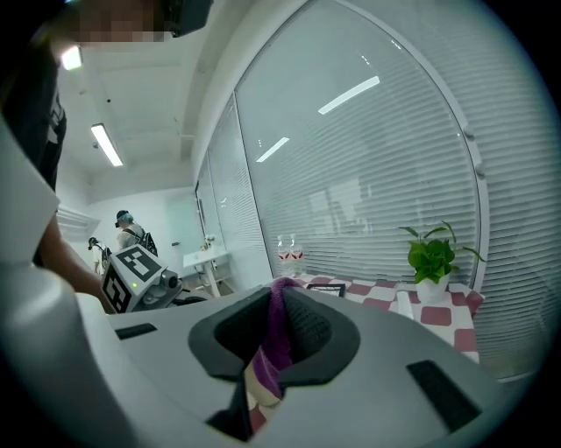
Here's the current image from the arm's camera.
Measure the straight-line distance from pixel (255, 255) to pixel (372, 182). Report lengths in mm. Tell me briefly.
~1021 millimetres

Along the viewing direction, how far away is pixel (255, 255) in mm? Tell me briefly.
1144 millimetres.

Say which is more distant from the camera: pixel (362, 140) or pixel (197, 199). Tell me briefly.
Probably pixel (197, 199).

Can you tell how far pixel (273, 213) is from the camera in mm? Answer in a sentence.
The depth is 856 millimetres.

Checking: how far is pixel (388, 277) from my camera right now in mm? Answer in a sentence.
It's about 394 millimetres away.

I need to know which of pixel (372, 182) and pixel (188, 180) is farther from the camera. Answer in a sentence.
The more distant is pixel (188, 180).

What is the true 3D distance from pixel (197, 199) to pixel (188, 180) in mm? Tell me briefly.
About 610 millimetres.

